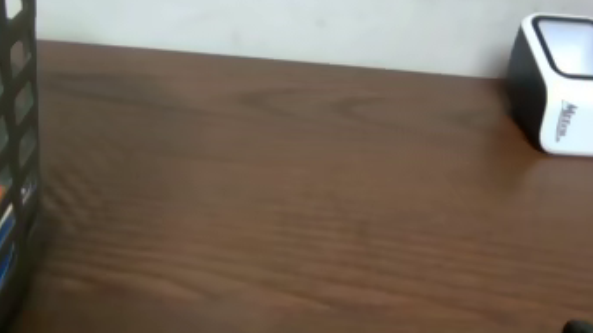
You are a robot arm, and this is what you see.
Work out which of point (x=456, y=122) and point (x=187, y=243) is closer to the camera.
=> point (x=187, y=243)
Say the depth of point (x=485, y=208).
=> 41.6 centimeters
Between point (x=552, y=145) and point (x=565, y=272), which is further from where the shot was taken?
=> point (x=552, y=145)
What's the distance to point (x=248, y=206) from the camera position?
=> 39.3 centimeters
Looking at this photo, what's the depth of point (x=361, y=107)?
=> 53.2 centimeters
Any idea how far point (x=187, y=243) is from point (x=361, y=107)?
=> 24.1 centimeters
